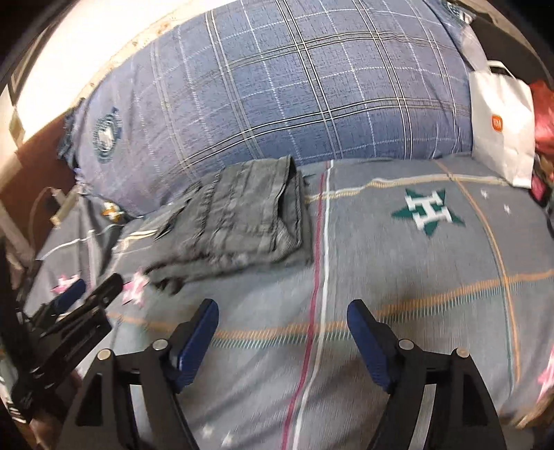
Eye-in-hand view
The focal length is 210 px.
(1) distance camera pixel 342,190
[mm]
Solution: Roughly 299 mm
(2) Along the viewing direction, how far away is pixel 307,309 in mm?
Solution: Roughly 196 mm
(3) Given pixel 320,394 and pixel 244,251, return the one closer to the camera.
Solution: Pixel 320,394
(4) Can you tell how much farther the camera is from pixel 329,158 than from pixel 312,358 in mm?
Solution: Roughly 212 mm
